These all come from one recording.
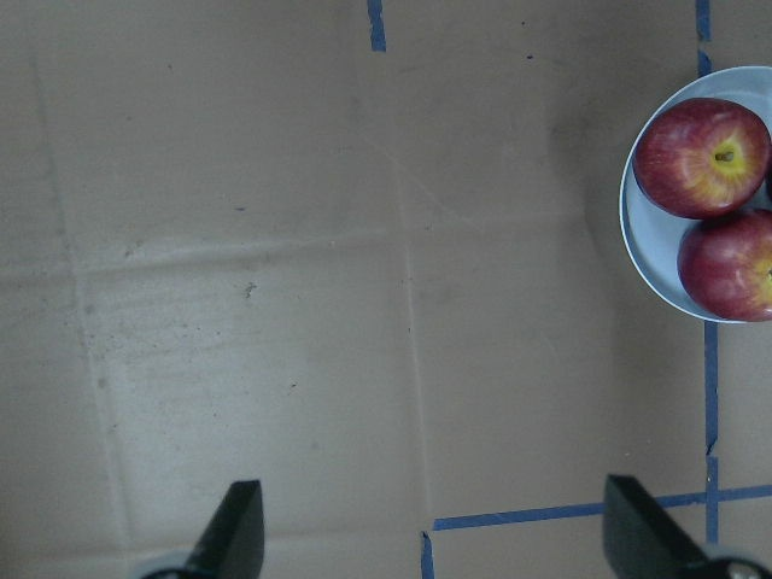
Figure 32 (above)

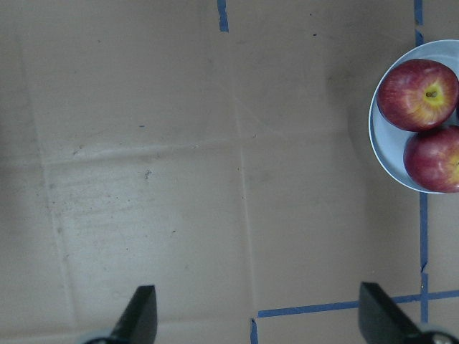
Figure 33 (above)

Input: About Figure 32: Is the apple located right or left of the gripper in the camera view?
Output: Right.
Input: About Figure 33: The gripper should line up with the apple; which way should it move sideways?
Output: Right.
